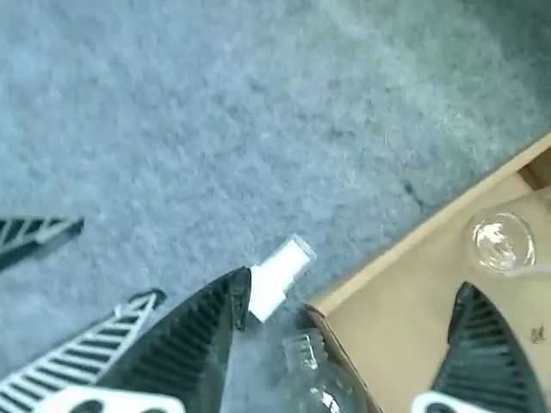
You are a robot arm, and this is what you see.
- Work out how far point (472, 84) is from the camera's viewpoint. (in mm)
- About 229 mm.
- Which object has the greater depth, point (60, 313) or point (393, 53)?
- Point (393, 53) is deeper.
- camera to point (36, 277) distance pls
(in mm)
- Approximately 194 mm.
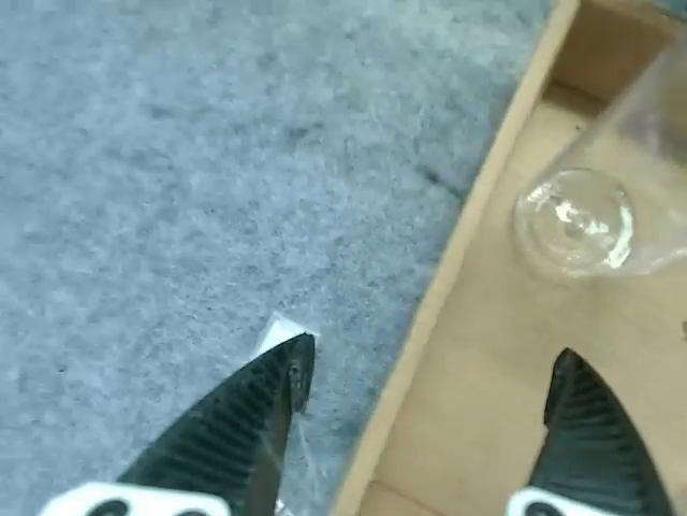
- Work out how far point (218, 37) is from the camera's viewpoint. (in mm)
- About 178 mm.
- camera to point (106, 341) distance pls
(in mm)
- Approximately 173 mm.
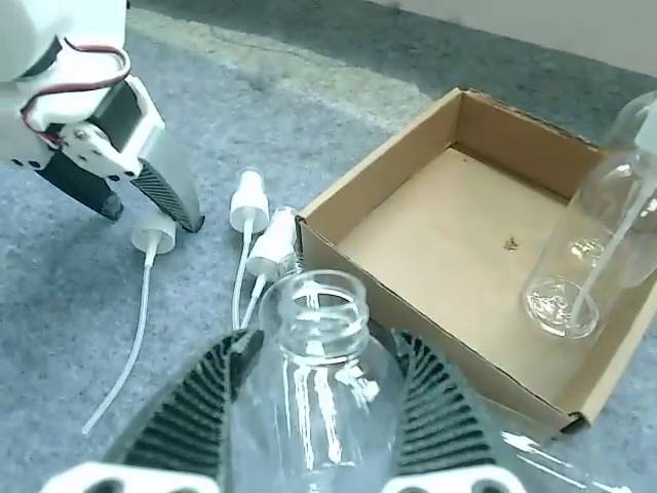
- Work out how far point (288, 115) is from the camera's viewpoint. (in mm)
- About 352 mm.
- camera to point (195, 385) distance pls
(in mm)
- Approximately 96 mm.
